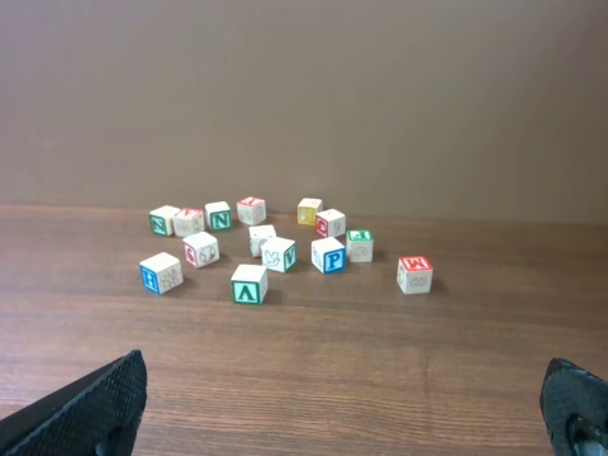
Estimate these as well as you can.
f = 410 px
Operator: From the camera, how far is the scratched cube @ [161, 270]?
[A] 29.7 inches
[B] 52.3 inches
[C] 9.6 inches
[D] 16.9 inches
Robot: [D]
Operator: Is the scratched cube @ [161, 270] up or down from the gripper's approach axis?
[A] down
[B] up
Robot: [A]
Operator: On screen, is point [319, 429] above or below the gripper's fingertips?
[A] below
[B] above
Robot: [A]
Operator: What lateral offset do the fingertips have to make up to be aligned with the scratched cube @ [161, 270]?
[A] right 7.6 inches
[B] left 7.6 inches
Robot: [B]
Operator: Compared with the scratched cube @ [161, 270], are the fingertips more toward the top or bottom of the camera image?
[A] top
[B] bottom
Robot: [B]
